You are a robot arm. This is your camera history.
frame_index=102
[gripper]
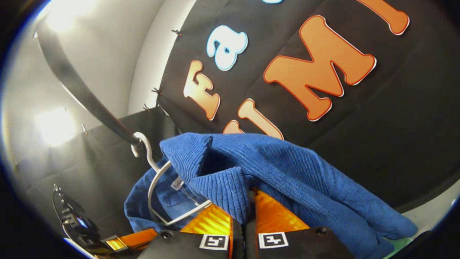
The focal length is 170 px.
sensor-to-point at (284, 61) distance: 21.5 inches
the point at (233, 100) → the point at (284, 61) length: 12.5 inches
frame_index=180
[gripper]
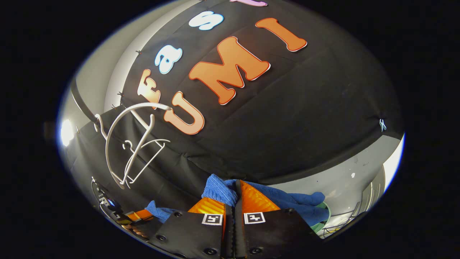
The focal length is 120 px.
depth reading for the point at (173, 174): 33.0 inches
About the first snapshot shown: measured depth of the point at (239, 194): 4.3 inches
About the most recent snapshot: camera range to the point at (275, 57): 17.3 inches
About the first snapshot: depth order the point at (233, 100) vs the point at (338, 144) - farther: The point at (233, 100)
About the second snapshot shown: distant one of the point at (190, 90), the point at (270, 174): The point at (270, 174)
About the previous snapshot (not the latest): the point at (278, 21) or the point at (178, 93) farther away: The point at (178, 93)
